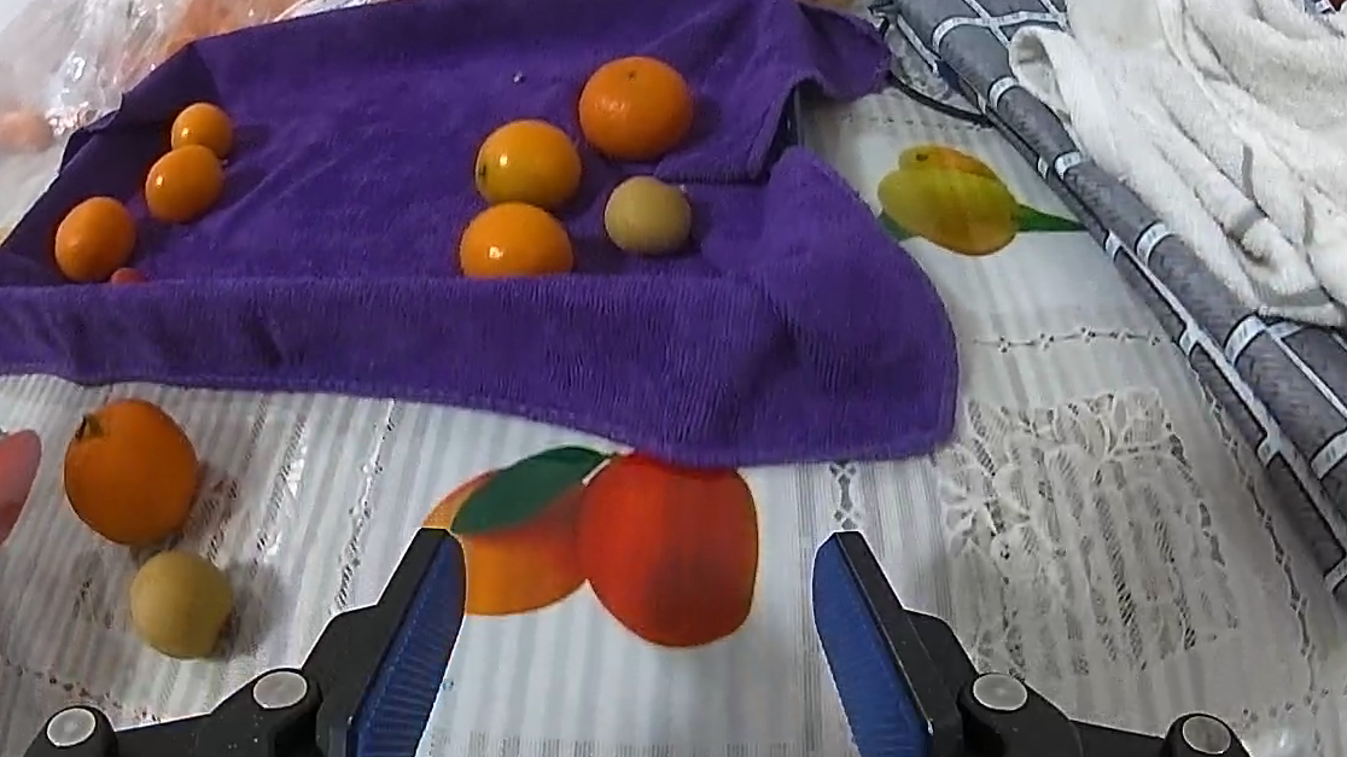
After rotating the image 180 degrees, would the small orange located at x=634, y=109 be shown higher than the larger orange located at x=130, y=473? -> No
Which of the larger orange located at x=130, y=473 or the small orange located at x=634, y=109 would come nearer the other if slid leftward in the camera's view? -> The small orange
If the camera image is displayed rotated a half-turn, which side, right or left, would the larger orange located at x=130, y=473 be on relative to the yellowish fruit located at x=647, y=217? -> Right
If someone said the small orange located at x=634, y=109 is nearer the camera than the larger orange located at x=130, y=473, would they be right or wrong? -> Wrong
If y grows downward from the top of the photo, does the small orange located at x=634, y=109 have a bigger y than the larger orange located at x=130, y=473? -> No
